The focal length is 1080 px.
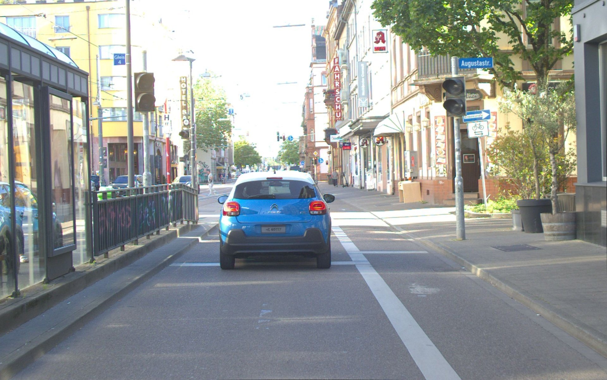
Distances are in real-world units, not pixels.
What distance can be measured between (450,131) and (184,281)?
2381cm

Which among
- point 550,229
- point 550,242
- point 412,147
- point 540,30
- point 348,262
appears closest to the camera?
point 348,262

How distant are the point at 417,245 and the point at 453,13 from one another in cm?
901

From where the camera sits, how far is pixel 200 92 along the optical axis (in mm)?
30081

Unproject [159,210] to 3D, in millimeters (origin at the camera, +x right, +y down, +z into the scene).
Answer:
(-2594, 442, 19801)

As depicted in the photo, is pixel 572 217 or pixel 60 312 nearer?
pixel 60 312

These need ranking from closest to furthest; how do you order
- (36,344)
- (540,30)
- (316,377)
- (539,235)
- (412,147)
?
(316,377), (36,344), (539,235), (540,30), (412,147)

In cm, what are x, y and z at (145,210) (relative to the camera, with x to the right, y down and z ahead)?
(-259, 40, 1802)

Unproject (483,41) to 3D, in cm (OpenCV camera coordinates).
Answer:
(501, -395, 2989)

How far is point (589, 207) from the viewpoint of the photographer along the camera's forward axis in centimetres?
2242

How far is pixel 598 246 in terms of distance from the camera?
56.7ft

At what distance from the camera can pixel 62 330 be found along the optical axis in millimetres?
9833

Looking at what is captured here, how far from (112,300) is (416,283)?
13.7 ft

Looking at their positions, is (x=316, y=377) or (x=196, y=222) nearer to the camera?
(x=316, y=377)

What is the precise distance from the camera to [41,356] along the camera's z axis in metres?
8.63

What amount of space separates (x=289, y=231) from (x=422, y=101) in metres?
28.5

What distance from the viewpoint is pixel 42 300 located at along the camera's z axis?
34.4 ft

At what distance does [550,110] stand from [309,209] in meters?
5.66

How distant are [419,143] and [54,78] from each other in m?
33.6

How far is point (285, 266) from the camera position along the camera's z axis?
16719 mm

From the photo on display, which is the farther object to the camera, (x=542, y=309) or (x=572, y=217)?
(x=572, y=217)

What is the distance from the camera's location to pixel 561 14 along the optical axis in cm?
2902

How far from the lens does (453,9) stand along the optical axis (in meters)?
27.9
